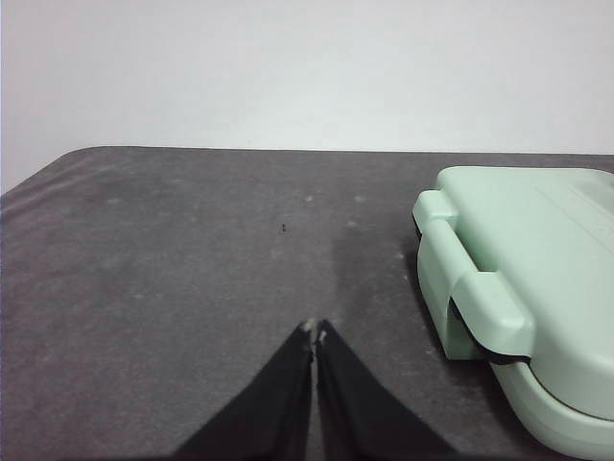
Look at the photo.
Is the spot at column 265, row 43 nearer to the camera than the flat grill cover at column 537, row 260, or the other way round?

The flat grill cover at column 537, row 260

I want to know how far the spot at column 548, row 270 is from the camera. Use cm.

About 25.0cm

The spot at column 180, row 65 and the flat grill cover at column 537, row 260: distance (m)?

About 0.583m

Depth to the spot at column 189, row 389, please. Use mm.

About 281mm

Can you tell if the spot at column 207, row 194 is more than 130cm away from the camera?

Nope

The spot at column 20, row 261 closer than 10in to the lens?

Nope

